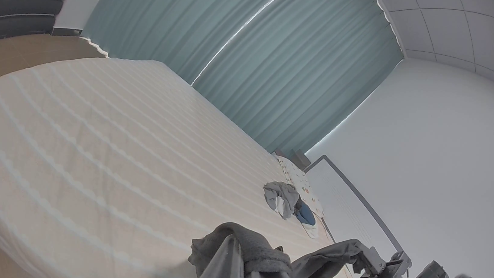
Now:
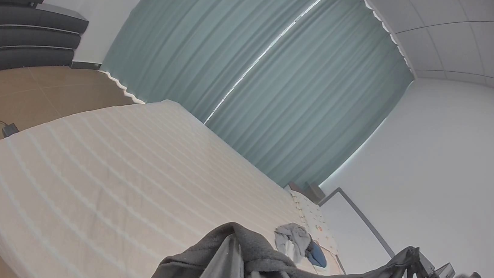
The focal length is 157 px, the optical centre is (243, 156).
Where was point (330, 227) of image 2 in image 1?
[316, 192]
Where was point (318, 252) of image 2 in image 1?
[306, 210]
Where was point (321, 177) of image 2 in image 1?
[307, 144]
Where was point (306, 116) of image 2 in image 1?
[294, 82]
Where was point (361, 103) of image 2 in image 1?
[349, 74]
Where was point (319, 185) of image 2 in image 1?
[305, 153]
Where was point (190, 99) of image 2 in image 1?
[176, 61]
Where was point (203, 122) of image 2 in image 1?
[190, 83]
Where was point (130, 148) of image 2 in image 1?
[115, 94]
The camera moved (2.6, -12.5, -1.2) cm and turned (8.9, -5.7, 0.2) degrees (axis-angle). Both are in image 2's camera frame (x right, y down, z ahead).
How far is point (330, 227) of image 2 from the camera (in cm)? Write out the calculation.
Same point in image 1: (316, 192)
Lens distortion: too large to triangulate
Depth by eye ≈ 143.1 cm
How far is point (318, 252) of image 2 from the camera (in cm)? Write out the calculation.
Same point in image 1: (306, 210)
Lens distortion: too large to triangulate
Depth by eye ≈ 86.4 cm
